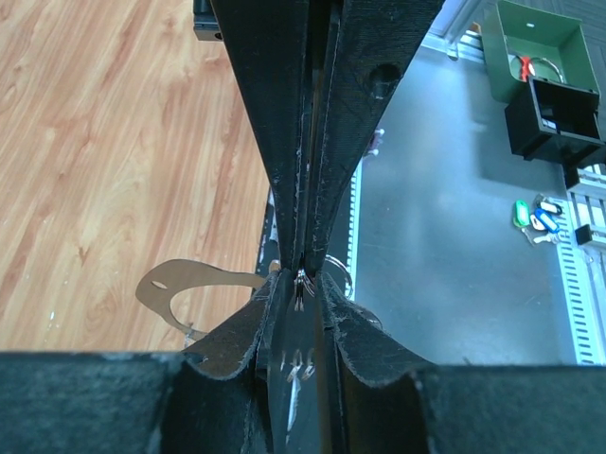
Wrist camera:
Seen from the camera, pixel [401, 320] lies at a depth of 21.1 in.
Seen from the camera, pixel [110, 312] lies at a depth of 18.0 in.
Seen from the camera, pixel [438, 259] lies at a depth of 23.2 in.
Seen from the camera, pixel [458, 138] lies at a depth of 27.5 in.
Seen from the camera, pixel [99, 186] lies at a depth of 20.2 in.
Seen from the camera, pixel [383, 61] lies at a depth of 3.6 in.
